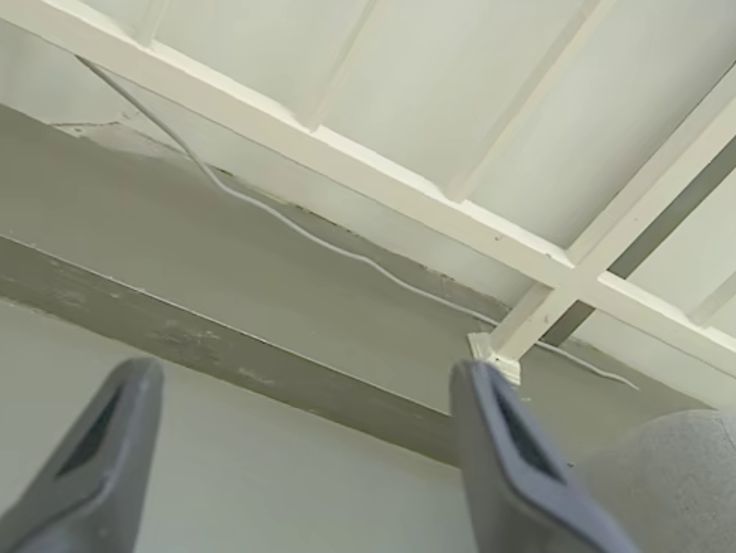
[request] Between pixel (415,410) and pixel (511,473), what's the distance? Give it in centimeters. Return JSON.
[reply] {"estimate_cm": 78.7}
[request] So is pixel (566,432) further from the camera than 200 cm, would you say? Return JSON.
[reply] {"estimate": false}
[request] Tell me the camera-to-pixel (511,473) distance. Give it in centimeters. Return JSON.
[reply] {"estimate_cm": 8.7}
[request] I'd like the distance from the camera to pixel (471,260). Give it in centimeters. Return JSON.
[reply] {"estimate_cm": 113.9}
